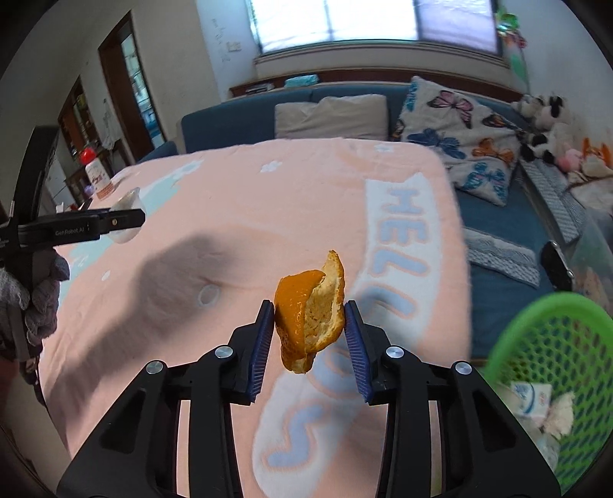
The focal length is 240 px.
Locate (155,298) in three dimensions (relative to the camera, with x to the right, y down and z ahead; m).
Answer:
(-0.177, 0.059, 0.226)

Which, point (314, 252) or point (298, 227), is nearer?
point (314, 252)

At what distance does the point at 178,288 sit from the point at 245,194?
0.183 m

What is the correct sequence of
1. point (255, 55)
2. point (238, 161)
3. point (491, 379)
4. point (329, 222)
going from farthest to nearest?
point (255, 55), point (238, 161), point (329, 222), point (491, 379)

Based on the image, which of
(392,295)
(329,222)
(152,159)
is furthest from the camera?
(152,159)

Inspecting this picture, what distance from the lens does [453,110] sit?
0.733m

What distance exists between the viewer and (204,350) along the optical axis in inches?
6.91

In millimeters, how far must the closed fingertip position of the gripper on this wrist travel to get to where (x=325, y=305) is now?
17

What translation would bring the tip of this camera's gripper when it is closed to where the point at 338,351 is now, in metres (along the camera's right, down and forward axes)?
(0.021, 0.042, 0.034)

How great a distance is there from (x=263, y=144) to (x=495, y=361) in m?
0.572

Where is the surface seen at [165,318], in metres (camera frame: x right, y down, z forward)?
(-0.149, 0.075, 0.203)

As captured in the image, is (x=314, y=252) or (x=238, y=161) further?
(x=238, y=161)

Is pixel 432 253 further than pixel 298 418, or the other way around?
pixel 432 253

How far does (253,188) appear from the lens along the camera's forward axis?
0.363 metres

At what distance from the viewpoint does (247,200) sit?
1.112 ft

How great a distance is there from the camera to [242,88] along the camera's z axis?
136.9 cm

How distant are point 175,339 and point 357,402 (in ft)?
0.555

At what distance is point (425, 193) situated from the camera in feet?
0.939

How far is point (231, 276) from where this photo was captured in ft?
0.768

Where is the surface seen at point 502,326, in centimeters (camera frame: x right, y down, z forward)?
(45.1, 18.6, 38.7)

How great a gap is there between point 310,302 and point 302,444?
10.4cm

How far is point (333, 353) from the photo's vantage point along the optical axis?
16.3cm

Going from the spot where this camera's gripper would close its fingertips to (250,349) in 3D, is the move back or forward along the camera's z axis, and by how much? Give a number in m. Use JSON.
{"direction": "back", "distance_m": 0.050}

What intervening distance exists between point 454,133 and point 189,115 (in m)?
1.659

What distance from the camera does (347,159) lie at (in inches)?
15.09

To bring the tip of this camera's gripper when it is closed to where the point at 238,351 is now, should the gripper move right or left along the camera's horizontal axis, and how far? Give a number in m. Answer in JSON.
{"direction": "left", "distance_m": 0.027}

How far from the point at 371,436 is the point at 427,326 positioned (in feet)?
0.309
